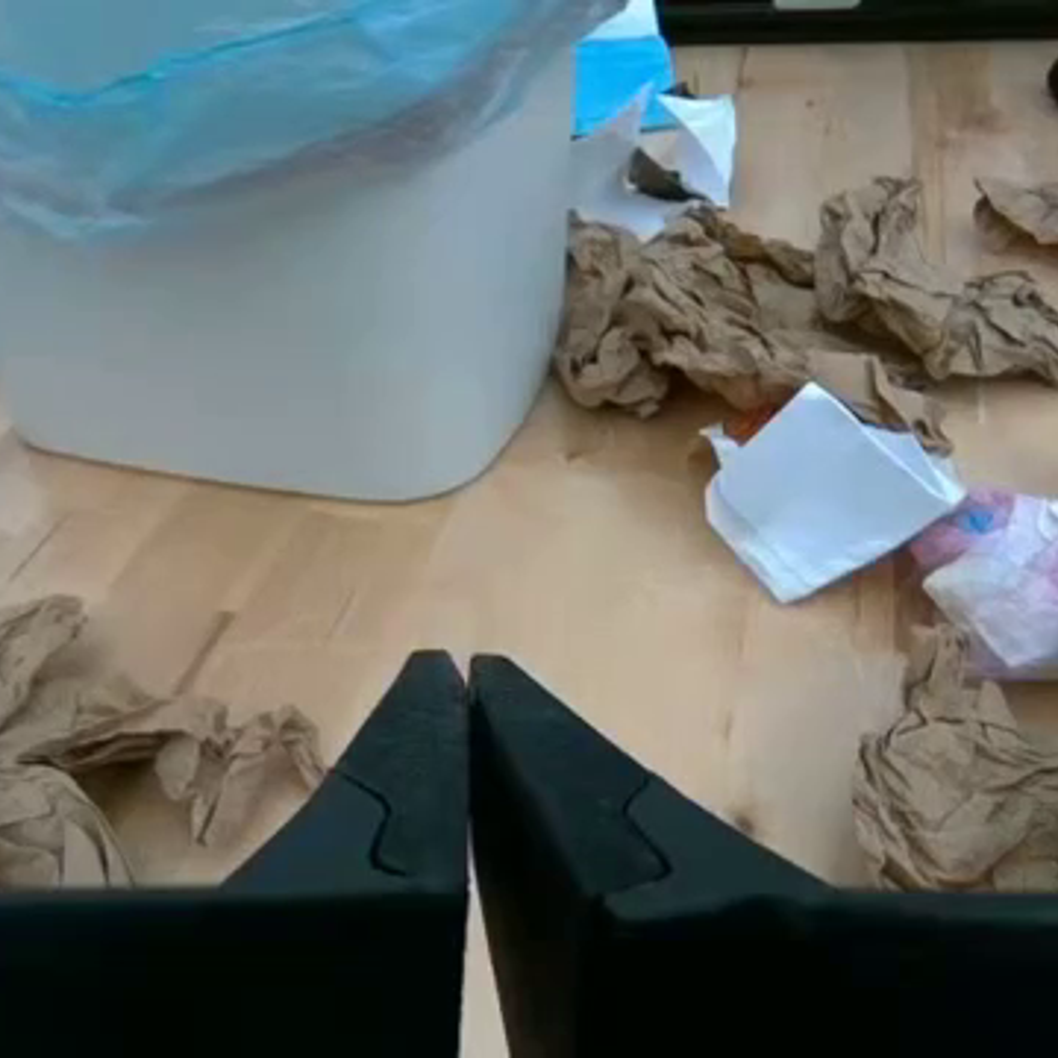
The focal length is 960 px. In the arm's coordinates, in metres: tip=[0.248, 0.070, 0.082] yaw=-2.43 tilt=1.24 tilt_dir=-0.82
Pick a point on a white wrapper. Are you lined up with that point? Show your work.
White wrapper: pixel (824, 492)
Going straight down, the gripper lands: below the picture
Offset right in the picture ≈ 0.094 m
Offset up in the picture ≈ 0.123 m
Picture right, in the arm's axes = (cos(yaw), sin(yaw)) = (cos(-2.43), sin(-2.43)) = (-0.757, -0.653)
Picture up, in the arm's axes = (-sin(yaw), cos(yaw)) = (0.653, -0.757)
Move = offset right * picture right + offset up * picture up = 0.094 * (-0.757, -0.653) + 0.123 * (0.653, -0.757) = (0.009, -0.154) m
Target = tip + move = (0.248, 0.070) + (0.009, -0.154) = (0.257, -0.084) m
Length of the move = sqrt(0.009^2 + (-0.154)^2) = 0.154 m
Lined up (within 0.02 m)? 0.154 >= 0.02, so no
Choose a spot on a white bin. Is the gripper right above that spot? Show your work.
White bin: pixel (236, 295)
Going straight down, the gripper lands: below the picture
Offset right in the picture ≈ -0.054 m
Offset up in the picture ≈ 0.167 m
Picture right, in the arm's axes = (cos(yaw), sin(yaw)) = (cos(-2.43), sin(-2.43)) = (-0.757, -0.653)
Picture up, in the arm's axes = (-sin(yaw), cos(yaw)) = (0.653, -0.757)
Move = offset right * picture right + offset up * picture up = -0.054 * (-0.757, -0.653) + 0.167 * (0.653, -0.757) = (0.150, -0.091) m
Target = tip + move = (0.248, 0.070) + (0.150, -0.091) = (0.398, -0.021) m
Length of the move = sqrt(0.150^2 + (-0.091)^2) = 0.175 m
Lined up (within 0.02 m)? 0.175 >= 0.02, so no
